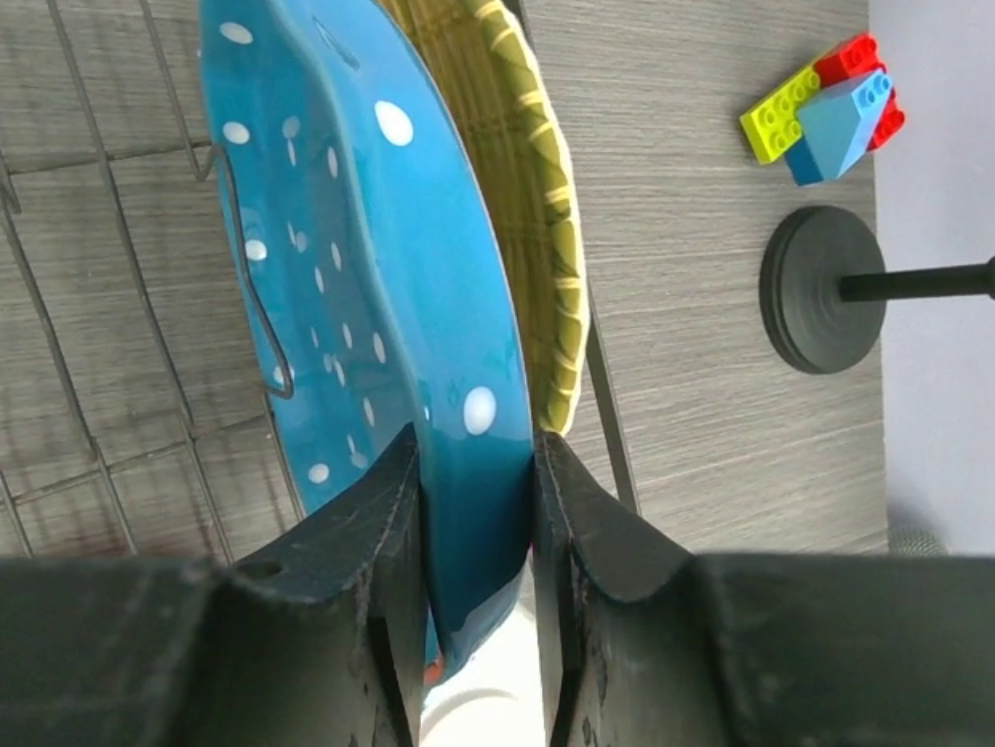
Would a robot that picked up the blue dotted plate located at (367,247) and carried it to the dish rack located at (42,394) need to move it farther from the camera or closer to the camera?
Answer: Farther.
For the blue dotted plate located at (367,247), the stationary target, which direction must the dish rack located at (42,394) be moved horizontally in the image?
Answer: Right.
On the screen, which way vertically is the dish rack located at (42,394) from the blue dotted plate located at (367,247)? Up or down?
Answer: Down.
